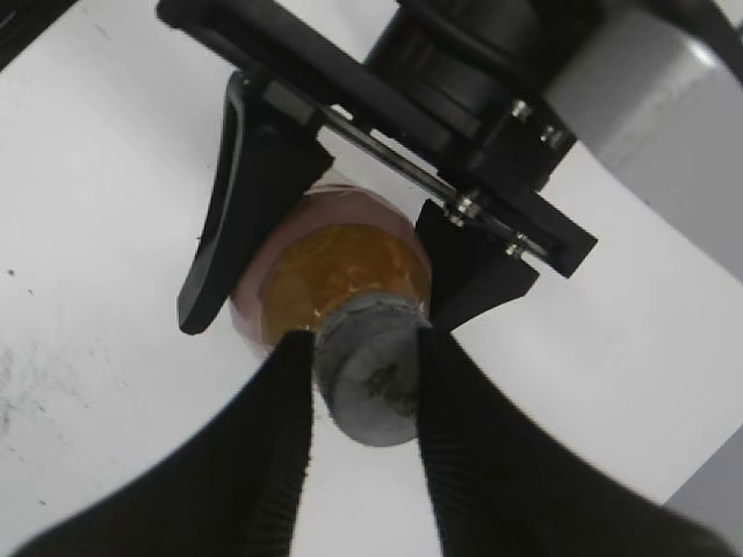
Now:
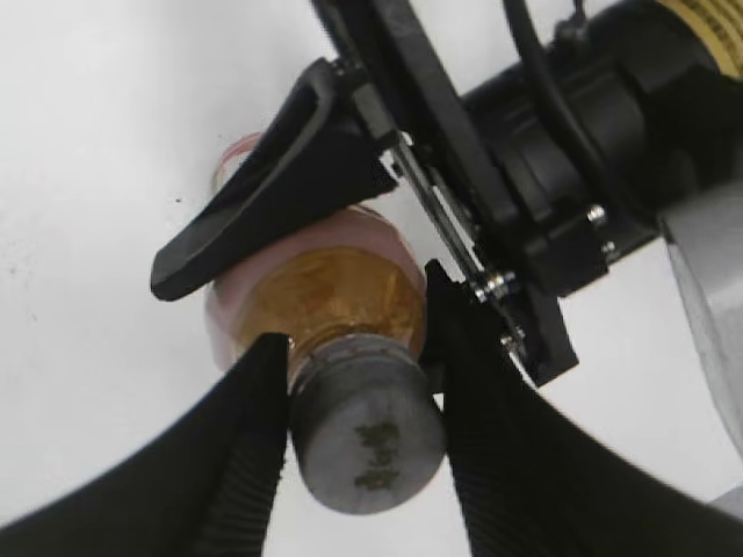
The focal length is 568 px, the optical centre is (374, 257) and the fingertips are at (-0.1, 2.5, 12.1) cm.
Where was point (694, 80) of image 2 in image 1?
out of view
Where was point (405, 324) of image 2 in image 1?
[400, 272]
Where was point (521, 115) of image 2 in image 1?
[417, 48]
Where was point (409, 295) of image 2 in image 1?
[395, 246]
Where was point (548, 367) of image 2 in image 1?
[569, 255]
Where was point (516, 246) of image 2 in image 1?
[462, 167]
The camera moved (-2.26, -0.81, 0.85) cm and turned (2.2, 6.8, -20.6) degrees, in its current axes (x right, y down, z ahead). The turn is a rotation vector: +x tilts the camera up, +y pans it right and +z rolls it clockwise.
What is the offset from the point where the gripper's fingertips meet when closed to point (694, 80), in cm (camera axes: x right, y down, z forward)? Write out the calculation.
In image 1: out of view, so can't triangulate
Depth by eye ≈ 12.3 cm
Right of the camera = (x − centre x) × depth ÷ focal length = (694 − 374) × 12.3 ÷ 568 = 6.9 cm
Down from the camera = (y − centre y) × depth ÷ focal length = (80 − 257) × 12.3 ÷ 568 = -3.8 cm
From the fingertips = (right, down, depth) − fingertips = (6.9, -3.8, 12.3) − (-0.1, 2.5, 12.1) = (7.0, -6.3, 0.2) cm
Would the fingertips close on that exact spot? no
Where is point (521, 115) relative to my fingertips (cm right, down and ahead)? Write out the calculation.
In image 1: (417, 48)
Lens distortion: small
With the camera's turn undone = (417, 48) rotated by (-2.2, -6.8, 20.6) degrees = (416, 90)
Parallax in x = 416 − 521 = -105 px
Pixels from centre = 416 − 374 = 42 px
Depth = (focal length × move right − pixels from centre × move ahead) ÷ parallax = (568 × (-2.26) − 42 × 0.85) ÷ (-105) = (-1283.68 − 35.7) ÷ (-105) = -1319.38 ÷ (-105) = 12.6 cm
Right of the camera = (x − centre x) × depth ÷ focal length = (521 − 374) × 12.6 ÷ 568 = 3.3 cm
Down from the camera = (y − centre y) × depth ÷ focal length = (115 − 257) × 12.6 ÷ 568 = -3.1 cm
From the fingertips = (right, down, depth) − fingertips = (3.3, -3.1, 12.6) − (-0.1, 2.5, 12.1) = (3.4, -5.6, 0.5) cm
Would the fingertips close on that exact spot? no
